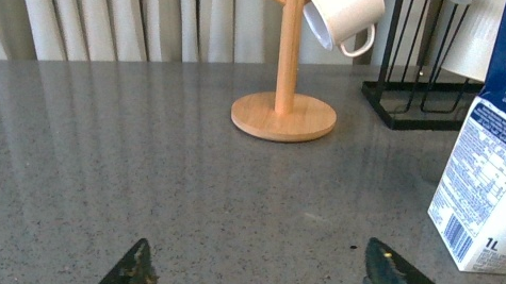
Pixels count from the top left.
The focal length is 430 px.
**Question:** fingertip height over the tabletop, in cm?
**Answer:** 15.4 cm.

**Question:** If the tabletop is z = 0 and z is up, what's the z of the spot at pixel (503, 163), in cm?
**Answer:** 8.5 cm.

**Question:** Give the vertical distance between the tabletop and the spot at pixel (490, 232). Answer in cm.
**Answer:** 4.1 cm.

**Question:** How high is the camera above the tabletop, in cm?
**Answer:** 22.3 cm.

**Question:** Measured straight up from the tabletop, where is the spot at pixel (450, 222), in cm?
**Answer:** 2.0 cm.

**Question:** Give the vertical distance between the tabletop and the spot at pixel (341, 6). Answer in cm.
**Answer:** 14.2 cm.

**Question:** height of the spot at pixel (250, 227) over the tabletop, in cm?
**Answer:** 0.0 cm.

